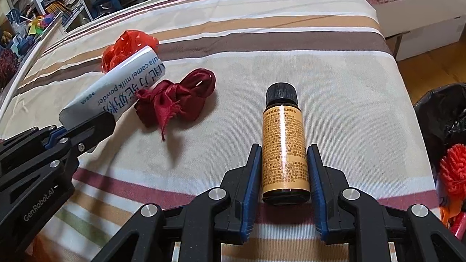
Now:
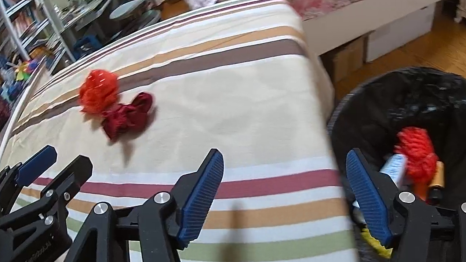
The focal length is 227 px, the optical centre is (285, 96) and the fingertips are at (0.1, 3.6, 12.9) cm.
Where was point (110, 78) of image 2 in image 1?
[149, 43]
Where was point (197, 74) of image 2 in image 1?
[272, 55]
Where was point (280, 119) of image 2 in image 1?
[387, 129]
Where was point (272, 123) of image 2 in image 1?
[379, 133]
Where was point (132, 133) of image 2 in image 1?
[182, 121]
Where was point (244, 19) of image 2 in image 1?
out of view
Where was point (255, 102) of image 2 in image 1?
[354, 103]
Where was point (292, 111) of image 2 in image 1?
[399, 120]
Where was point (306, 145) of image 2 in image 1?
[415, 163]
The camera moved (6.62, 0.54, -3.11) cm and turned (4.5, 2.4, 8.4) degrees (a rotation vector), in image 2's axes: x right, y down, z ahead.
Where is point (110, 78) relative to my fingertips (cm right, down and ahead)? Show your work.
Same point in image 1: (149, 43)
Lens distortion: too large to triangulate
Estimated depth ≈ 20.1 cm
Right of the camera ≈ -20.1 cm
Down from the camera ≈ -2.0 cm
From the fingertips = (right, down, depth) − fingertips = (-20.1, -2.0, 20.1) − (0.1, 3.6, 12.9) = (-20.2, -5.6, 7.2) cm
Between the fingers? no
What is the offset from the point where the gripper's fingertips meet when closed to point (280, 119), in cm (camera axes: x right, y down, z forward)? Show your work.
Same point in image 1: (387, 129)
Lens distortion: small
Without the rotation = (387, 129) rotated by (-4.5, -2.4, -8.4) degrees = (382, 132)
Shift in x = 382 − 280 = 102 px
Pixels from centre = 382 − 285 = 97 px
Depth = (focal length × move right − pixels from centre × move ahead) / shift = (227 × 6.62 − 97 × (-3.11)) / 102 = (1502.74 − (-301.67)) / 102 = 1804.41 / 102 = 17.7 cm
Right of the camera = (x − centre x) × depth / focal length = (280 − 285) × 17.7 / 227 = -0.4 cm
Down from the camera = (y − centre y) × depth / focal length = (119 − 96) × 17.7 / 227 = 1.8 cm
From the fingertips = (right, down, depth) − fingertips = (-0.4, 1.8, 17.7) − (0.1, 3.6, 12.9) = (-0.5, -1.8, 4.8) cm
Between the fingers? no
